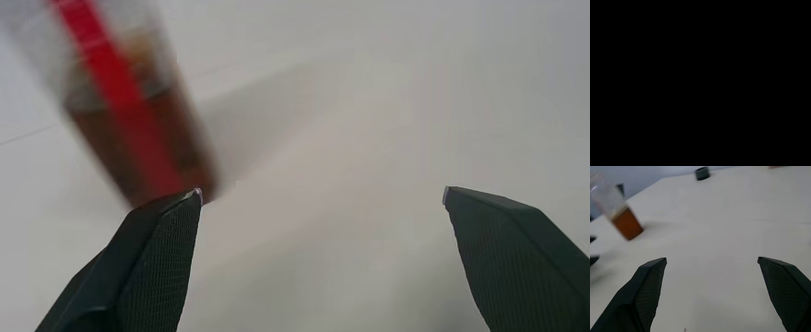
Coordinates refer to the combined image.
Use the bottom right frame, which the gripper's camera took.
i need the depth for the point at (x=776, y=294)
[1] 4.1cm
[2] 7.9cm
2
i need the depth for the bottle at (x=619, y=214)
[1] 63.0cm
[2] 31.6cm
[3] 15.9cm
2
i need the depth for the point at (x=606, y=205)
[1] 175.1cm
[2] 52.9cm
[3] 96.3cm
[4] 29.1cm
4
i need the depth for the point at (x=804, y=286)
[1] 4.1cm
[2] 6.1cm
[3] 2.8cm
2
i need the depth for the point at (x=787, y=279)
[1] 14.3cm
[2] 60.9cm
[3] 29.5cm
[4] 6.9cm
4
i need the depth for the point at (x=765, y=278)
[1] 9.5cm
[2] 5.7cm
1
